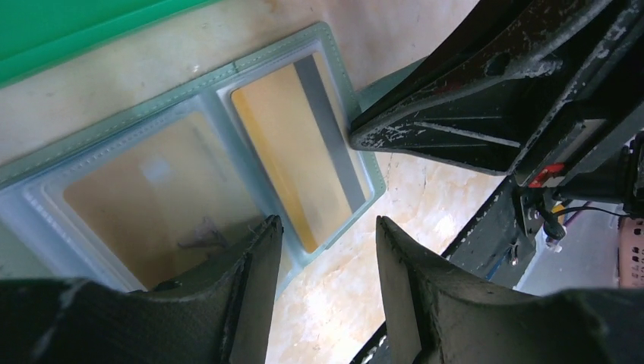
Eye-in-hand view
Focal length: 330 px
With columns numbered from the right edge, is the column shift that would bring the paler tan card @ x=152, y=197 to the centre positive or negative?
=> negative
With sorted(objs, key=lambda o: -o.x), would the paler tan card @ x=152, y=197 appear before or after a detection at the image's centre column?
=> after
